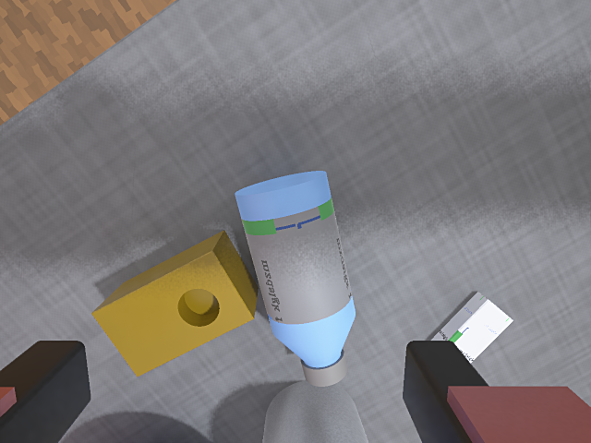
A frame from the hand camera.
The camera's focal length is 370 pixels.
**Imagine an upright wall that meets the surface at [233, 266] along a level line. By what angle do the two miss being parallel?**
0°

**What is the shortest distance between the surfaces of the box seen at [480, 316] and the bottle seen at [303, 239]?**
65 mm

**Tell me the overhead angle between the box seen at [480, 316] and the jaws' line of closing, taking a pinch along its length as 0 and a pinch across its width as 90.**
51°

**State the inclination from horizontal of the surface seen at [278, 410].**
87°

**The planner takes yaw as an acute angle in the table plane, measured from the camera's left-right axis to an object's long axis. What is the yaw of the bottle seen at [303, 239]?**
77°

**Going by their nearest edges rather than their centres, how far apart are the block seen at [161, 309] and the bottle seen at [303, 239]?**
6 mm

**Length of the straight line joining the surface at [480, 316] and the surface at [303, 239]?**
153 mm

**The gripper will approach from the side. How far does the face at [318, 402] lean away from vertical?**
3°

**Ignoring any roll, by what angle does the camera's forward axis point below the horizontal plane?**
77°

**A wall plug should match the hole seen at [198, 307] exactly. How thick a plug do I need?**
25 mm

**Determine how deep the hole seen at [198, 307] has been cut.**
15 mm

